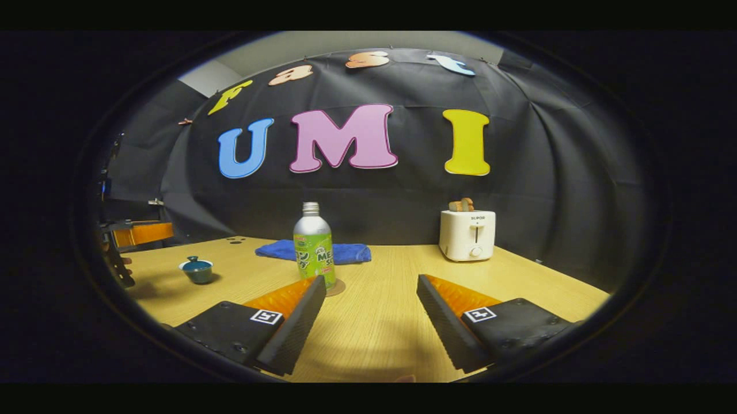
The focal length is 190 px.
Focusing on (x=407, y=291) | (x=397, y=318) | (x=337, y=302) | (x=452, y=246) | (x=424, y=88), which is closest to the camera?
(x=397, y=318)

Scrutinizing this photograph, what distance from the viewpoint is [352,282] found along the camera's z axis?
1.130 ft

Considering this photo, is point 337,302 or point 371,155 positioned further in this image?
point 371,155

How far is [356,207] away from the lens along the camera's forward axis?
60.4 cm

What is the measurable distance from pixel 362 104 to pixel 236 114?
0.554 m

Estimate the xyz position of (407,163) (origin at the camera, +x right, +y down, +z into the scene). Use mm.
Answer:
(120, -173, 552)

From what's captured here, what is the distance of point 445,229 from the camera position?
49.5cm

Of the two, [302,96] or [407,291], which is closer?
[407,291]

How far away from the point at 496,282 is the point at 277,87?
1040 mm

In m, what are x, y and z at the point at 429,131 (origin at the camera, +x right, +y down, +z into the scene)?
(0.196, -0.294, 0.520)

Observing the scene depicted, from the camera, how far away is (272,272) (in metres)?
0.361

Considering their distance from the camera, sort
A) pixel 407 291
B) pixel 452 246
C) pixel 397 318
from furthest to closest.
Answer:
pixel 452 246, pixel 407 291, pixel 397 318

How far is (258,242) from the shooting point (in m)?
0.618

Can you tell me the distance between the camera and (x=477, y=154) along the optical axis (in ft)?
1.667

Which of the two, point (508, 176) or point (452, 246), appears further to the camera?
point (508, 176)

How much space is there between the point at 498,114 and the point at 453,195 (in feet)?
1.397

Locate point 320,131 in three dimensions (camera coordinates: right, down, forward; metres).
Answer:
(-0.164, -0.308, 0.549)

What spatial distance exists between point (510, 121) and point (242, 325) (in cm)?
86.2

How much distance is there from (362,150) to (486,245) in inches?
19.07

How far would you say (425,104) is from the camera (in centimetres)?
50.3

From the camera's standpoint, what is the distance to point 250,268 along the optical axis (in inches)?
14.37

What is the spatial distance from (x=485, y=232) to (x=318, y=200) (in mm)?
525

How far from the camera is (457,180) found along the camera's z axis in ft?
1.780
